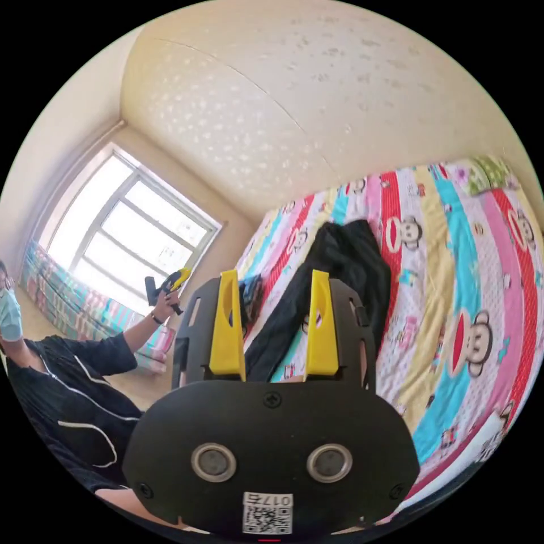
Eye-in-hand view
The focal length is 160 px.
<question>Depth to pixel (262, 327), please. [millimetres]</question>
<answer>Roughly 718 millimetres.</answer>
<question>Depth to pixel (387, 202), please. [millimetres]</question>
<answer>Roughly 556 millimetres.</answer>
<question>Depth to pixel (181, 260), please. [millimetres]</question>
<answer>Roughly 1548 millimetres.</answer>
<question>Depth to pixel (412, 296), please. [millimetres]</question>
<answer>Roughly 344 millimetres.</answer>
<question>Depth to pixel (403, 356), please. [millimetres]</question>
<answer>Roughly 291 millimetres.</answer>
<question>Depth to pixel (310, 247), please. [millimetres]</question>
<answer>Roughly 764 millimetres.</answer>
